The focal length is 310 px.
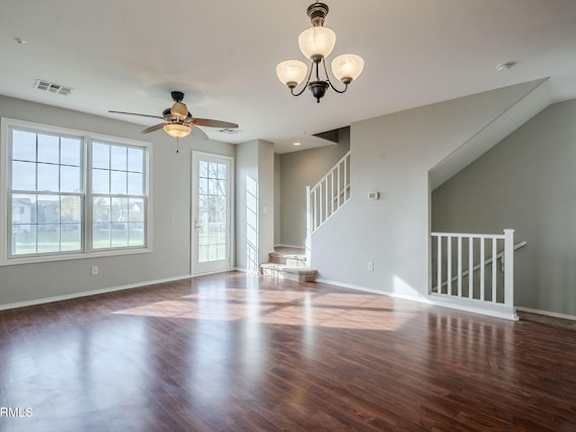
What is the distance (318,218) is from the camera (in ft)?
22.0

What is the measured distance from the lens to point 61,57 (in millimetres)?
3057

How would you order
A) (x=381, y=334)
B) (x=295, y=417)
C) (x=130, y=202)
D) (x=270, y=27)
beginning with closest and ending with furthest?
(x=295, y=417) → (x=270, y=27) → (x=381, y=334) → (x=130, y=202)

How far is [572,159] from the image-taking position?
4.40 metres

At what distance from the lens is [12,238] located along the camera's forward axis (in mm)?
4218

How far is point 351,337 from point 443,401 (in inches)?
46.7

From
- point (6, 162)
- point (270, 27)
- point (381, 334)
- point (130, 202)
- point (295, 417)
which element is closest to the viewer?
point (295, 417)

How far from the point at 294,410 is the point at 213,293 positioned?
10.3 feet

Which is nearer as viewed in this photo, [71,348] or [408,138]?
[71,348]

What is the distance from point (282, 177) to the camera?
8.33 metres

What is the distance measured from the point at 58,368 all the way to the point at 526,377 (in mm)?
3853

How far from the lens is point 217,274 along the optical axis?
650 centimetres

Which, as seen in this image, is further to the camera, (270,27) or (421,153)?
(421,153)

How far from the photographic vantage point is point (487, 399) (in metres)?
2.23

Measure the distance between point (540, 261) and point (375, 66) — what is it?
12.8 feet

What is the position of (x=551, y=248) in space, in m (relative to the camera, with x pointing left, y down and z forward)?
(-3.84, 0.47, 4.59)

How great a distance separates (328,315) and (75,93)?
14.4 ft

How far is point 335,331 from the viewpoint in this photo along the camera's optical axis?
3.47m

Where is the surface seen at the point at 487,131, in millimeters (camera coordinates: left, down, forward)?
(-2694, -1150, 4239)

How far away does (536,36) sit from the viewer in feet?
9.03

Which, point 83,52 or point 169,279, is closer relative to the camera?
point 83,52

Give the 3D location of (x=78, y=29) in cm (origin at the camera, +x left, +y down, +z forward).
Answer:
(177, -157, 259)

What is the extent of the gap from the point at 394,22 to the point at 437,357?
293cm
